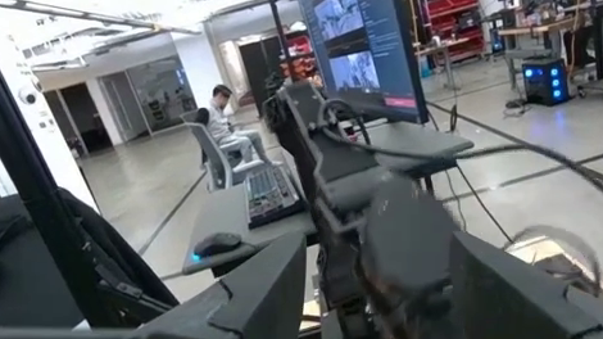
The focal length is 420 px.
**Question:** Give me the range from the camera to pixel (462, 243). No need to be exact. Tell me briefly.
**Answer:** Pixel (462, 243) sits 10 cm from the camera.

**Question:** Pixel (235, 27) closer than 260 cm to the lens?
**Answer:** no

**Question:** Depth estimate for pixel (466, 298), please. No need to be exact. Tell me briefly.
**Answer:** From where the picture was taken, pixel (466, 298) is about 9 cm away.

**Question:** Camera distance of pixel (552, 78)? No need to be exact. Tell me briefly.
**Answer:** Relative to the camera, pixel (552, 78) sits at a depth of 425 cm.

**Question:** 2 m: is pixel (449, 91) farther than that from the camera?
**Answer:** yes

